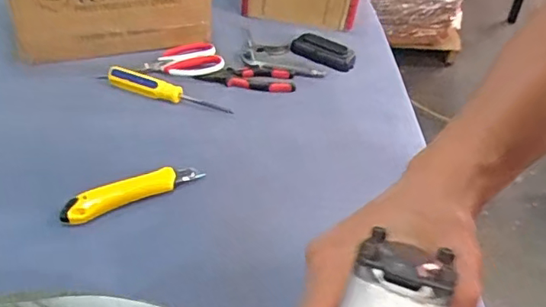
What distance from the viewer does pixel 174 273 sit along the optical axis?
588mm

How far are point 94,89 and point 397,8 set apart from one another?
1.612 m

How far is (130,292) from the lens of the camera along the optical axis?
1.850ft

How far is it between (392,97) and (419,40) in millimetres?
1533

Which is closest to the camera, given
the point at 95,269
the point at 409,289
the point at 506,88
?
the point at 409,289

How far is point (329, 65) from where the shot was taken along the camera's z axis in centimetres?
92.8

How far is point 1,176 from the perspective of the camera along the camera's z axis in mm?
643

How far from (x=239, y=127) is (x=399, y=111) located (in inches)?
9.91

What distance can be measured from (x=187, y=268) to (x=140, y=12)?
1.516 feet

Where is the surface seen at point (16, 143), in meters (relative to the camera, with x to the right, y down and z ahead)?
(-0.319, -0.013, 0.687)

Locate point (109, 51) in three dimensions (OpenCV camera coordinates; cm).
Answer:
(-26.8, -16.6, 90.4)

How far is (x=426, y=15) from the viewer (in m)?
2.200

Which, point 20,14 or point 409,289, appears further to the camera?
point 20,14

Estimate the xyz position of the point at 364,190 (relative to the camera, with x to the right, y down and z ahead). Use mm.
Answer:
(121, 49, 735)

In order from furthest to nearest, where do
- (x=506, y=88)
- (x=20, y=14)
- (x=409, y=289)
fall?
(x=20, y=14) > (x=506, y=88) > (x=409, y=289)

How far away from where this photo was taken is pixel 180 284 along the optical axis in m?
0.577

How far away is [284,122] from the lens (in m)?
0.808

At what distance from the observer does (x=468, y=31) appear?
2630mm

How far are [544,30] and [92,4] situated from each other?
68.9 centimetres

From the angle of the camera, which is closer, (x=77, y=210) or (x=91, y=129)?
(x=77, y=210)

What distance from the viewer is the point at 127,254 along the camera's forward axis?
1.955 feet

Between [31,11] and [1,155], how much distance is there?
26.2cm

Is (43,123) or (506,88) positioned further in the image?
(43,123)
